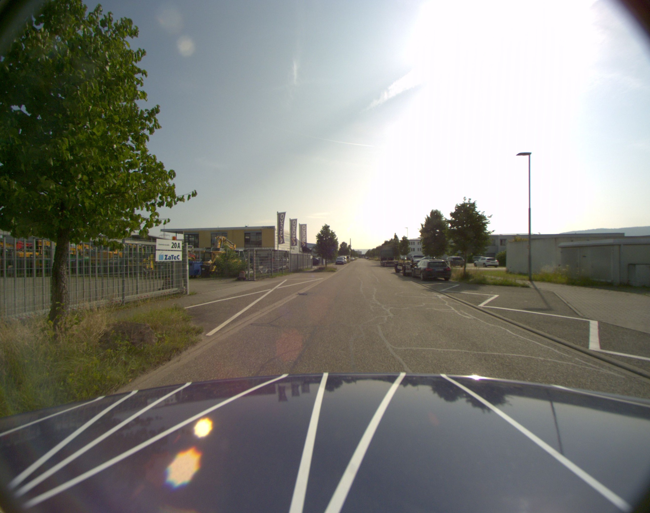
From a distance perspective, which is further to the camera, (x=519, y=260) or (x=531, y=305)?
(x=519, y=260)

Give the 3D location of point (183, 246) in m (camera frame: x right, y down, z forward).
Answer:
(-5.70, -0.50, 9.12)

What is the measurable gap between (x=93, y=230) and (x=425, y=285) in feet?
49.3

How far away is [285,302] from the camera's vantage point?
29.4 ft

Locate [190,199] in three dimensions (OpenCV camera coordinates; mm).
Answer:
(-2361, -1042, 3969)

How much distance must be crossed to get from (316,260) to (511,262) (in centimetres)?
3071

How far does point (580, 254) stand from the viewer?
12618 mm

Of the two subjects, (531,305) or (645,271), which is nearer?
(531,305)

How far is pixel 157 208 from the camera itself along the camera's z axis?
3609 mm

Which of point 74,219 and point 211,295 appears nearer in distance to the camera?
point 74,219

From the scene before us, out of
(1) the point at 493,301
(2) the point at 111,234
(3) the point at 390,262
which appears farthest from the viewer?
(3) the point at 390,262

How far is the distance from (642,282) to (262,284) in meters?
18.9

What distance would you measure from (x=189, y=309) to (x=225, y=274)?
12.5 meters

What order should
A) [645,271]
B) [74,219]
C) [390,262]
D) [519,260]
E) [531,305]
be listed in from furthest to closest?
[390,262] → [519,260] → [645,271] → [531,305] → [74,219]

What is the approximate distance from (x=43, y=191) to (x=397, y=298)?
32.8 ft

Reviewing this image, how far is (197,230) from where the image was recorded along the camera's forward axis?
48.1 m

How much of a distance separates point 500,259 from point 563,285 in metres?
31.3

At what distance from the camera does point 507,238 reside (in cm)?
5737

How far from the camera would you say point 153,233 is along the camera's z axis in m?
3.95

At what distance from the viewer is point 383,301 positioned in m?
9.10

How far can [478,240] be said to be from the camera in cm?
1494

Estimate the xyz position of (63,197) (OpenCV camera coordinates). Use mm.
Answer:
(-3046, -719, 2646)

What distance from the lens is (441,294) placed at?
11048 mm
